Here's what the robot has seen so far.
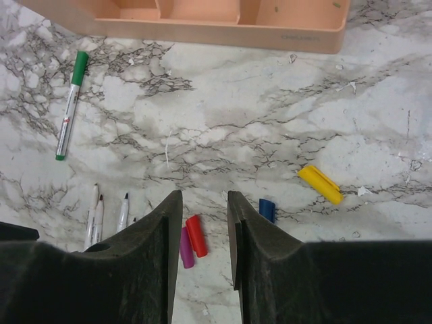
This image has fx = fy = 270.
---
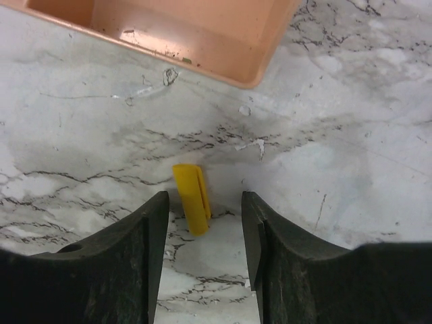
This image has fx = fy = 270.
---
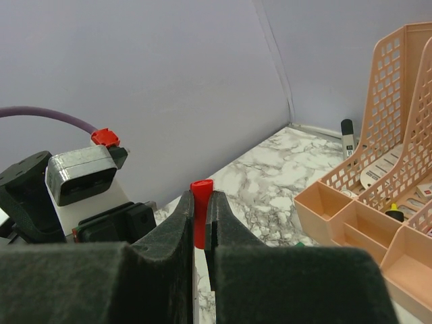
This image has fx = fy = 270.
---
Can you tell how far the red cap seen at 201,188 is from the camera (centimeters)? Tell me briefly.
Maybe 13.7 cm.

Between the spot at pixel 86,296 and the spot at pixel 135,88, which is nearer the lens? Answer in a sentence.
The nearer one is the spot at pixel 86,296.

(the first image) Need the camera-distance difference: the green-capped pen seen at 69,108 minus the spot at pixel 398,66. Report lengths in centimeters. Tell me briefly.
By about 11.9 cm.

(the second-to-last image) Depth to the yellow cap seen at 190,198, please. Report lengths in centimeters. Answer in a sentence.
I'd say 14.7 cm.

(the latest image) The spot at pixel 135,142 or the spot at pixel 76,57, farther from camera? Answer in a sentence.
That would be the spot at pixel 135,142.

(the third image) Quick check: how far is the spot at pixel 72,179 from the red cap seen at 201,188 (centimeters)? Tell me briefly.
Looks like 10.1 cm.

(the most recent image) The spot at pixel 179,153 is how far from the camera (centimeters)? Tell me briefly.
78.3 cm.

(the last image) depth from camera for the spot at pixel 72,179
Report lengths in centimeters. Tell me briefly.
About 18.0 cm.

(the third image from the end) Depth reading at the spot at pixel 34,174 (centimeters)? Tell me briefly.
36.9 cm.

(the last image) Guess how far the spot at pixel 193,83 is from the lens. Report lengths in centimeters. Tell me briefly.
Approximately 73.4 cm.

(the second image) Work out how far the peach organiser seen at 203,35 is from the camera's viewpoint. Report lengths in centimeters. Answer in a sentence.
The camera is 12.5 cm from the peach organiser seen at 203,35.

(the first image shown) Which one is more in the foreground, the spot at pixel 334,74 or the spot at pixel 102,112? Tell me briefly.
The spot at pixel 334,74, by the look of it.

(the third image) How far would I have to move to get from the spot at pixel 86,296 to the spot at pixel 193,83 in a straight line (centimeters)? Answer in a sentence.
I'd say 74.4 cm.

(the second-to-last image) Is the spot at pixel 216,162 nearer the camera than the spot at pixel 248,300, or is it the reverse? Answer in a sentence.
The spot at pixel 216,162 is in front.

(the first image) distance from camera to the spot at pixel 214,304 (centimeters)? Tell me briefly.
Estimated at 26.8 cm.

